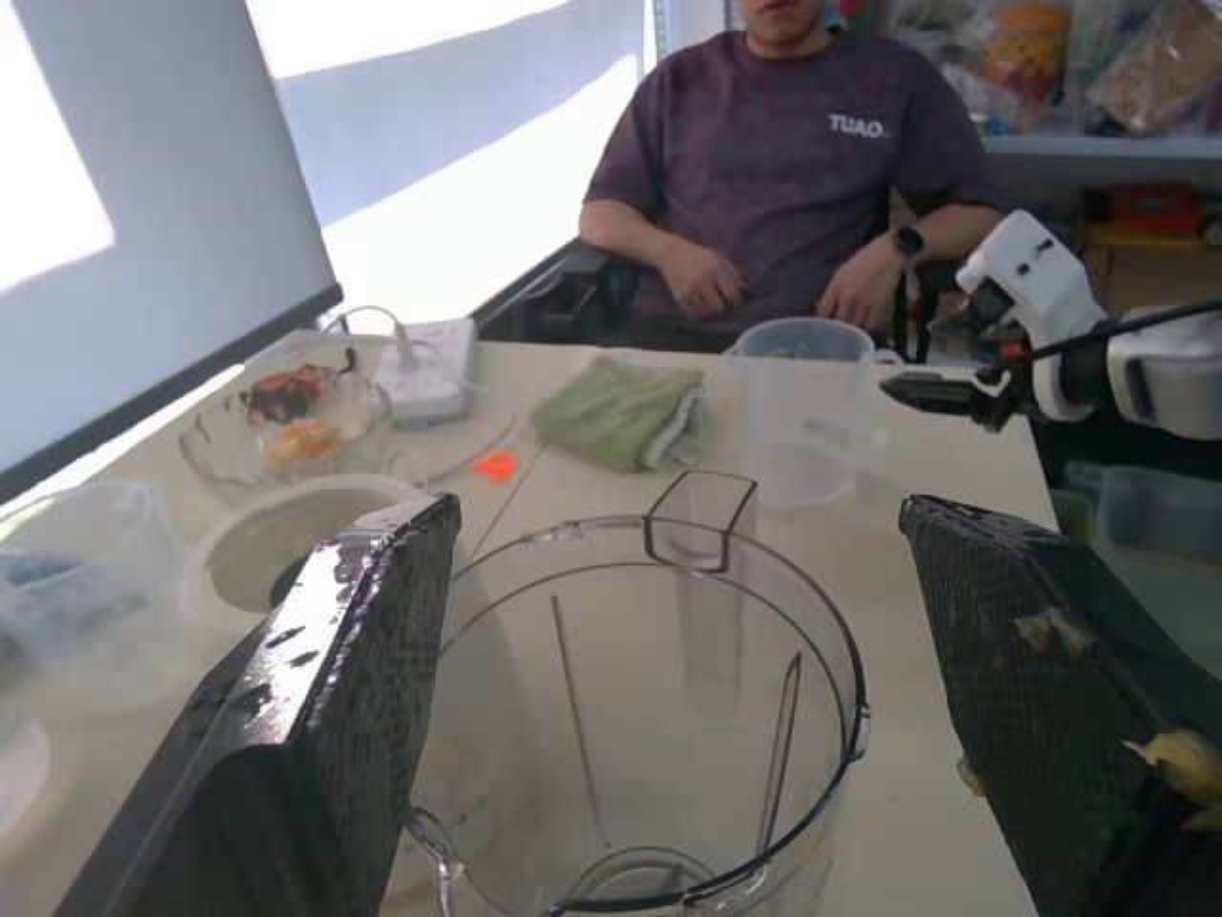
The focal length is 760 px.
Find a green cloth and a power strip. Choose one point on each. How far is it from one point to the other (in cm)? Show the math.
Green cloth: at (613, 411), depth ≈ 63.4 cm
Power strip: at (426, 390), depth ≈ 68.7 cm
Difference across the image ≈ 17.0 cm
Depth difference = 68.7 - 63.4 = 5.3 cm
Distance = sqrt(difference across the image^2 + depth difference^2) = sqrt(17.0^2 + 5.3^2) = 17.8 cm
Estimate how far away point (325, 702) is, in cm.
6.0
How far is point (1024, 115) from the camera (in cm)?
139.6
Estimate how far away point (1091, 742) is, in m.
0.06
